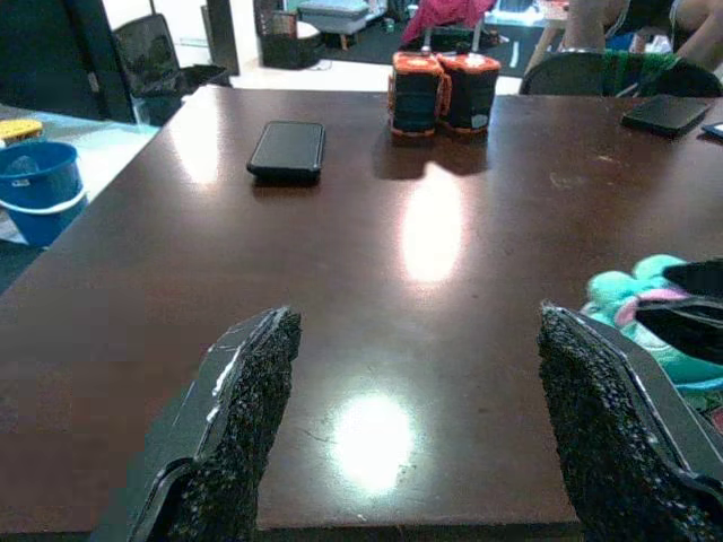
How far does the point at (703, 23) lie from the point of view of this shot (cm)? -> 110.1 centimeters
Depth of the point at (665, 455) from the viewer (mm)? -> 64 millimeters
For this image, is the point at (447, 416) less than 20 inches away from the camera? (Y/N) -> Y
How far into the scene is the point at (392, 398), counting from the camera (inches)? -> 9.9 inches
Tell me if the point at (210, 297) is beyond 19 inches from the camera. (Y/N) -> N
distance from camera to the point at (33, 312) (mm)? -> 299 millimeters
